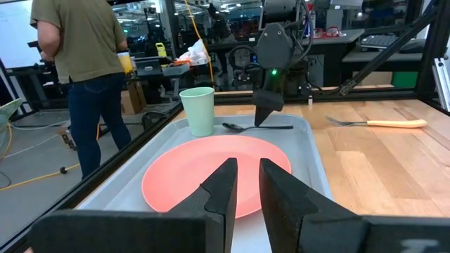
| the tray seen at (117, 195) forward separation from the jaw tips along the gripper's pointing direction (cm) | 21.6 |
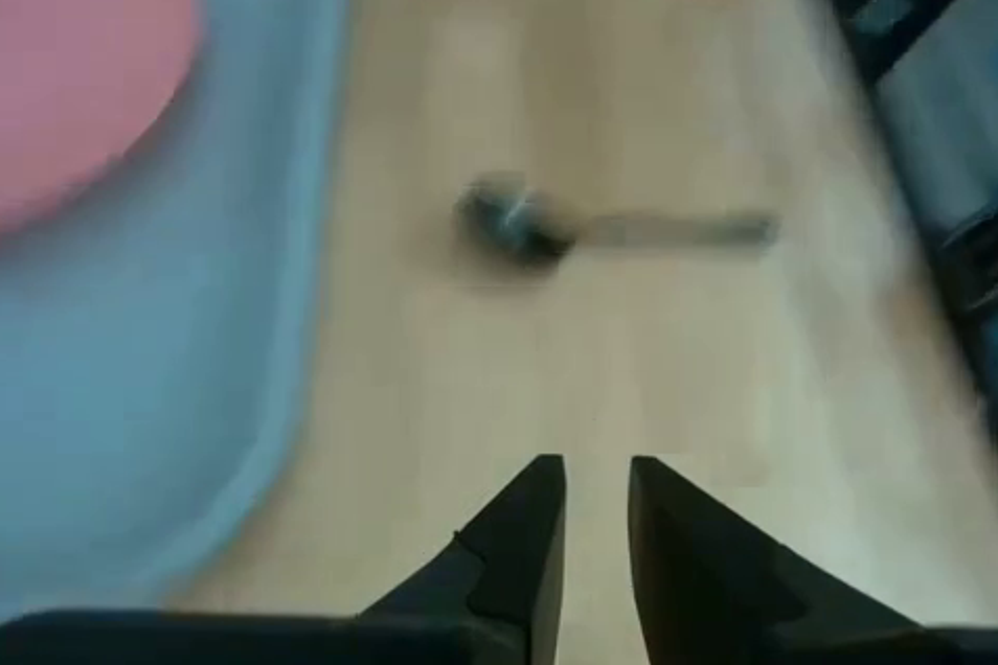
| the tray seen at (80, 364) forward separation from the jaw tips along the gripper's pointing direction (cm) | 9.4 |
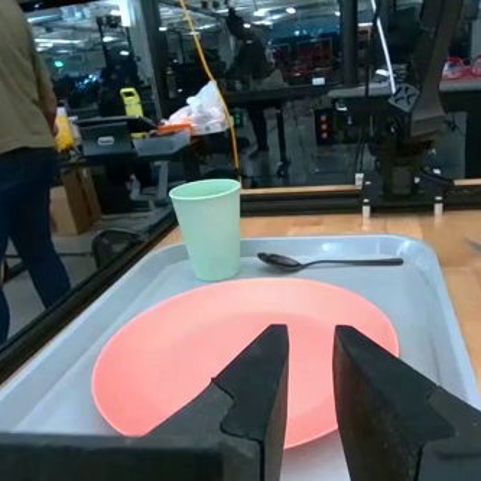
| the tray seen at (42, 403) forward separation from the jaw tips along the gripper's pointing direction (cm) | 21.5 |
